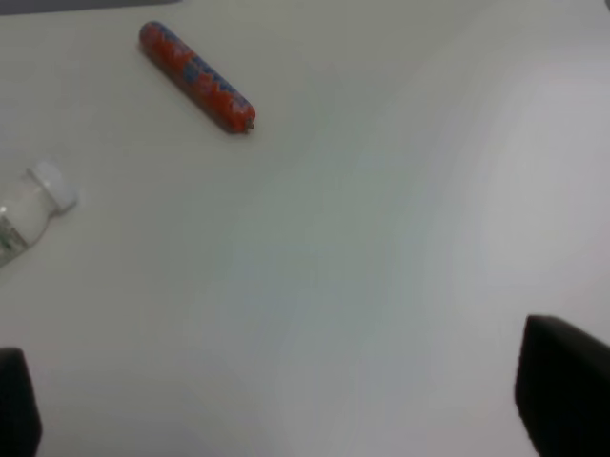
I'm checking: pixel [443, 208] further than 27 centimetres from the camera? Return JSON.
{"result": true}

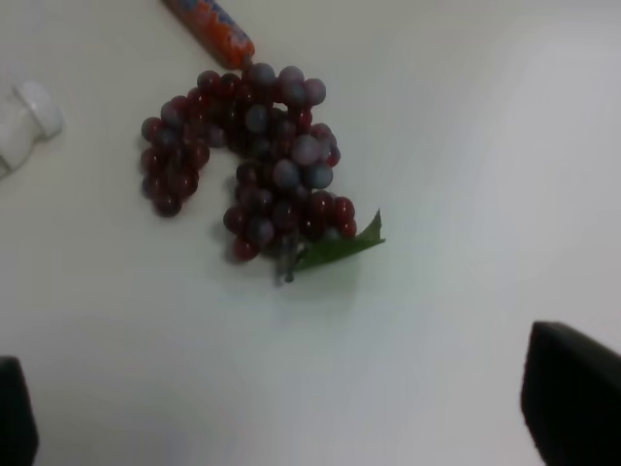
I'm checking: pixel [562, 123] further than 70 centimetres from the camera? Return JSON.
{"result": false}

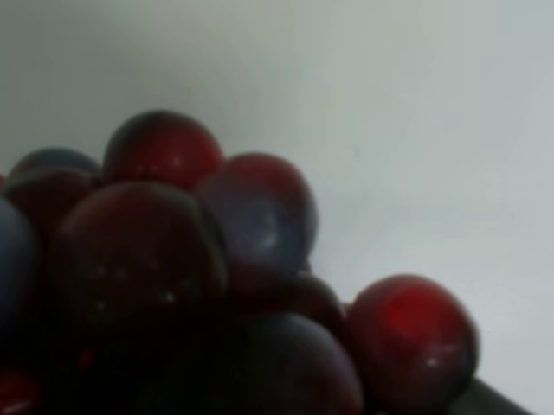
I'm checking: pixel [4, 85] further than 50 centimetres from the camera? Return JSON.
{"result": false}

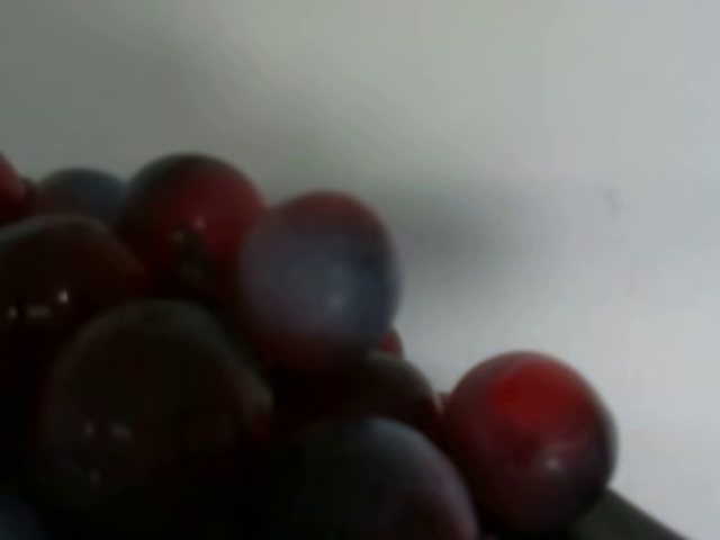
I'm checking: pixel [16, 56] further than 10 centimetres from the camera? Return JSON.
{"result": true}

